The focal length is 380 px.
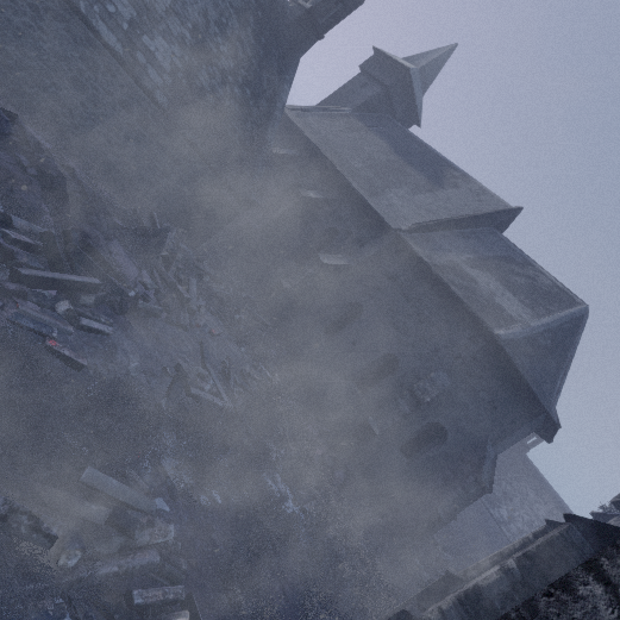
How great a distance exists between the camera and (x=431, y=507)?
41.7ft

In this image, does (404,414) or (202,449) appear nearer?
(202,449)

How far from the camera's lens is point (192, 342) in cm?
1012

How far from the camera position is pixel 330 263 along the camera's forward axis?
1580 centimetres

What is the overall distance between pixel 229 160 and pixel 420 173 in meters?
11.4

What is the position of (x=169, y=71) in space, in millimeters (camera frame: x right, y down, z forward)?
(-4078, -6985, 11683)

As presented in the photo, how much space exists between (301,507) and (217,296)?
7.33 metres

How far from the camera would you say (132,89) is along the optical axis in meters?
11.1

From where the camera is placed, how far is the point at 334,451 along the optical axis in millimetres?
12430

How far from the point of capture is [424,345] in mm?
13894

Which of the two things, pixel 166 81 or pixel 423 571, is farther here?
pixel 423 571

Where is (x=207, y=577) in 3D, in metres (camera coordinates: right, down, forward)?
(-1.46, 3.89, 5.51)

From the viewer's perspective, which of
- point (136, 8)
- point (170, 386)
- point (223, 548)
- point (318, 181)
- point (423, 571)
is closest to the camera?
point (223, 548)

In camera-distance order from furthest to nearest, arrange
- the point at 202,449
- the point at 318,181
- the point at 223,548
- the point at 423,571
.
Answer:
the point at 318,181 > the point at 423,571 > the point at 202,449 > the point at 223,548

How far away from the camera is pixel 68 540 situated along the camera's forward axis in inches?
152

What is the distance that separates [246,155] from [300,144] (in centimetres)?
828

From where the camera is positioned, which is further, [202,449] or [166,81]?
[166,81]

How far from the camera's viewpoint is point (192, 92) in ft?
39.2

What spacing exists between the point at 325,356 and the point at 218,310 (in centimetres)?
483

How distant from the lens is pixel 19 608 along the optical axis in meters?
3.39

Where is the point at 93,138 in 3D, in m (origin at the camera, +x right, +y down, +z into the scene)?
(-6.20, -4.93, 11.55)

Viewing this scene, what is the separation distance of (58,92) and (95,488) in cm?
1055

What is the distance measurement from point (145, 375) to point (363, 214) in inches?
508
